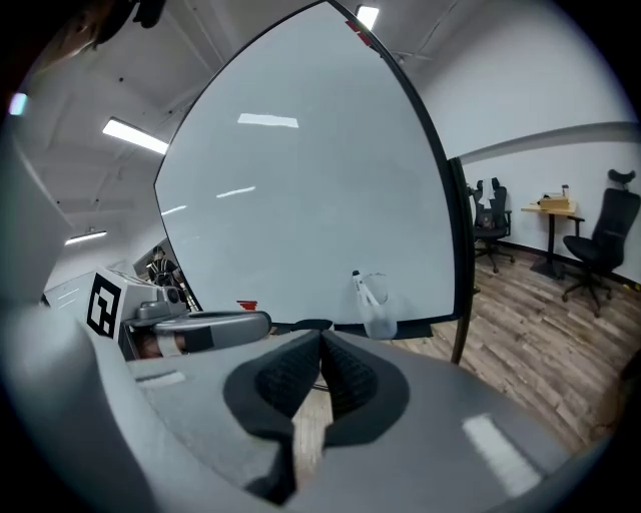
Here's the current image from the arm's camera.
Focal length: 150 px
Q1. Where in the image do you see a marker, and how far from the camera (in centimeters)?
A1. 362,287, 31.4 centimetres

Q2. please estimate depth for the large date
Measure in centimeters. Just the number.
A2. No large date in this image.

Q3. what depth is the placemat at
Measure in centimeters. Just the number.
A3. No placemat visible.

